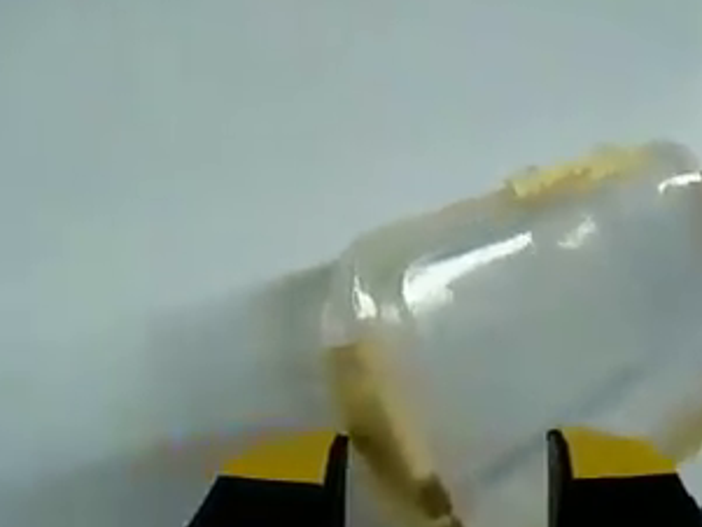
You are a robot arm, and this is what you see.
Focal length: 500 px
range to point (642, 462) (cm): 8.3
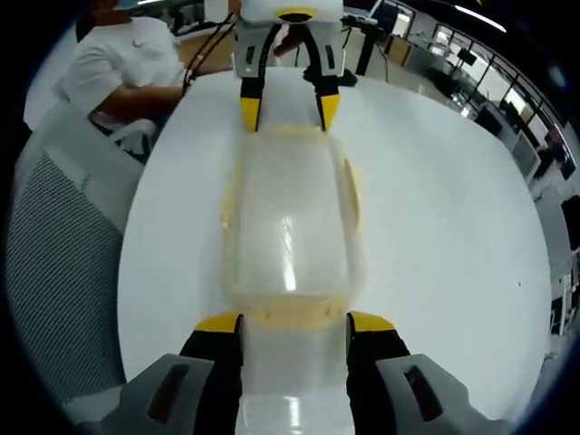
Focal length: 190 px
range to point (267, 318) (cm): 12.8
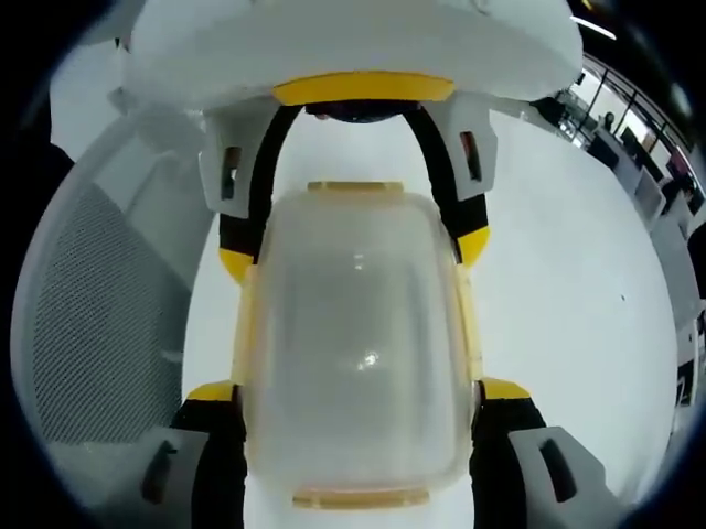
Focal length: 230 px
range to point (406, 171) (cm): 25.4
